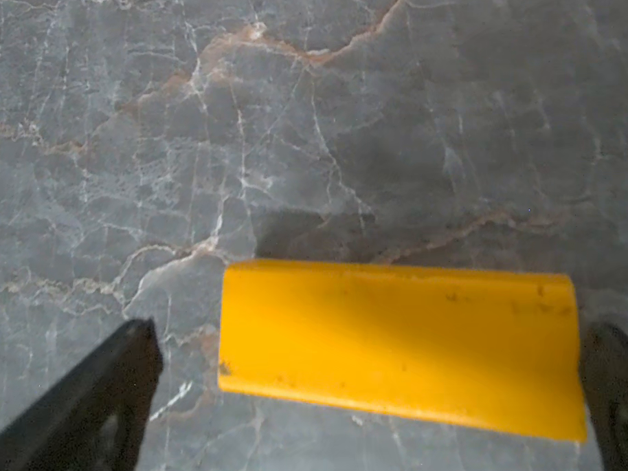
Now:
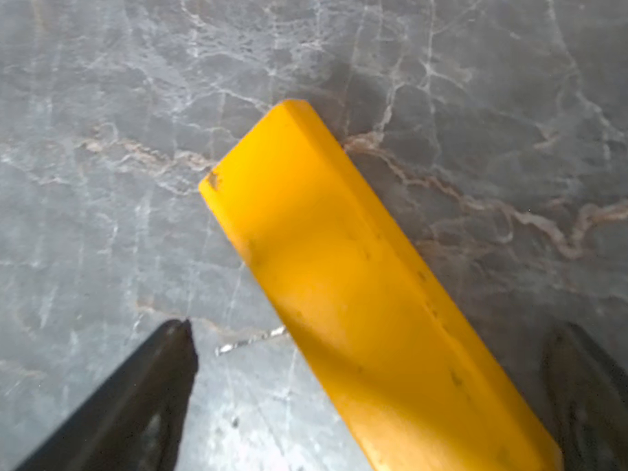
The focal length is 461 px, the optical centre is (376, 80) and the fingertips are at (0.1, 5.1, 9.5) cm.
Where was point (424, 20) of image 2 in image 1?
[238, 146]
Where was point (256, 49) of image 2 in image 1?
[128, 188]
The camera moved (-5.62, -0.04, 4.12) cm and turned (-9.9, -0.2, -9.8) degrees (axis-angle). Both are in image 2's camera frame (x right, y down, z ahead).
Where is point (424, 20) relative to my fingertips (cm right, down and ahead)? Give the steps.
Match in image 1: (238, 146)
Lens distortion: small
With the camera's turn undone = (238, 146) rotated by (9.9, 0.2, 9.8) degrees = (238, 42)
Shift in x = 238 - 424 = -186 px
Pixels from centre = 238 - 376 = -138 px
Depth = (focal length * move right - pixels from centre * move ahead) / shift = (461 * (-5.62) - (-138) * 4.12) / (-186) = (-2590.82 - (-568.56)) / (-186) = -2022.26 / (-186) = 10.9 cm
Right of the camera = (x - centre x) * depth / focal length = (424 - 376) * 10.9 / 461 = 1.1 cm
Down from the camera = (y - centre y) * depth / focal length = (20 - 80) * 10.9 / 461 = -1.4 cm
From the fingertips = (right, down, depth) - fingertips = (1.1, -1.4, 10.9) - (0.1, 5.1, 9.5) = (1.0, -6.5, 1.4) cm
Between the fingers? no
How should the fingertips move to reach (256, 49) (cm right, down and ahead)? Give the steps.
Match in image 1: (128, 188)
Lens distortion: small
With the camera's turn undone = (128, 188) rotated by (9.9, 0.2, 9.8) degrees = (127, 64)
Shift in x = 127 - 256 = -129 px
Pixels from centre = 127 - 376 = -249 px
Depth = (focal length * move right - pixels from centre * move ahead) / shift = (461 * (-5.62) - (-249) * 4.12) / (-129) = (-2590.82 - (-1025.88)) / (-129) = -1564.94 / (-129) = 12.1 cm
Right of the camera = (x - centre x) * depth / focal length = (256 - 376) * 12.1 / 461 = -3.1 cm
Down from the camera = (y - centre y) * depth / focal length = (49 - 80) * 12.1 / 461 = -0.8 cm
From the fingertips = (right, down, depth) - fingertips = (-3.1, -0.8, 12.1) - (0.1, 5.1, 9.5) = (-3.2, -5.9, 2.6) cm
Between the fingers? no
